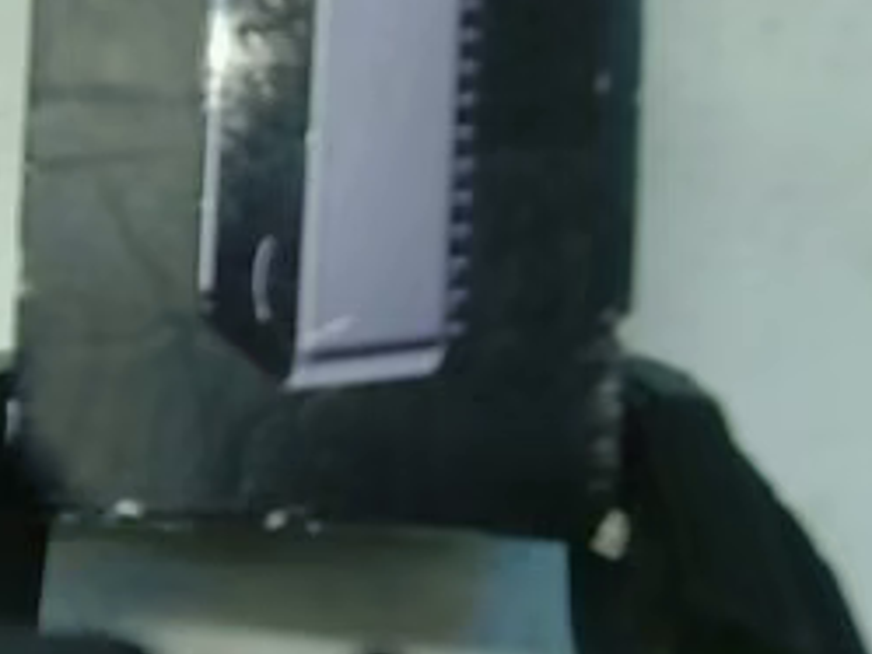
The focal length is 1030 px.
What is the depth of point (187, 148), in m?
0.096
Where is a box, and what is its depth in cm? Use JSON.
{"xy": [327, 281], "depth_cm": 9.4}
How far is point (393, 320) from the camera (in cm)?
9.3
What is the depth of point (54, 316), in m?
0.095
